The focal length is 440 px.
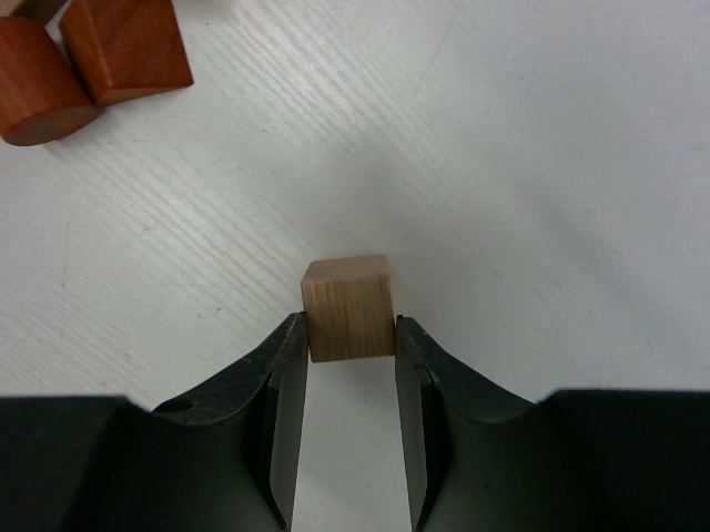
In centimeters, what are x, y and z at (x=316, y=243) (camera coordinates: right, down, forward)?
(-1.3, -0.8, 16.9)

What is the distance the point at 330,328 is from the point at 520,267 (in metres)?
0.081

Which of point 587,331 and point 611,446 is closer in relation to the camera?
point 611,446

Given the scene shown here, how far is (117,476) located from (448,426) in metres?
0.043

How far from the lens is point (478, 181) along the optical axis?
16.4 cm

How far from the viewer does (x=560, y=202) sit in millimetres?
166

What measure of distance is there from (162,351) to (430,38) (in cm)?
15.9

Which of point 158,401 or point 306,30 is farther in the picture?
point 158,401

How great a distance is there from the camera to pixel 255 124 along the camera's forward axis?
0.159 m

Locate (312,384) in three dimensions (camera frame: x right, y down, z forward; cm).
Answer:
(-1.6, 5.0, 18.2)

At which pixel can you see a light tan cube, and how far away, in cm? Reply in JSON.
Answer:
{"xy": [348, 305], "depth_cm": 14.3}

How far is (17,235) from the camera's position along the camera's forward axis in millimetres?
167

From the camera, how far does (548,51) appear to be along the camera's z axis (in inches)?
6.07

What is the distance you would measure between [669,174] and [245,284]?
0.168 meters

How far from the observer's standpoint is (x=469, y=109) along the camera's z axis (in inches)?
6.23

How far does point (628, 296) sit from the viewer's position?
175 mm

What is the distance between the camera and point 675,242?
17.0cm
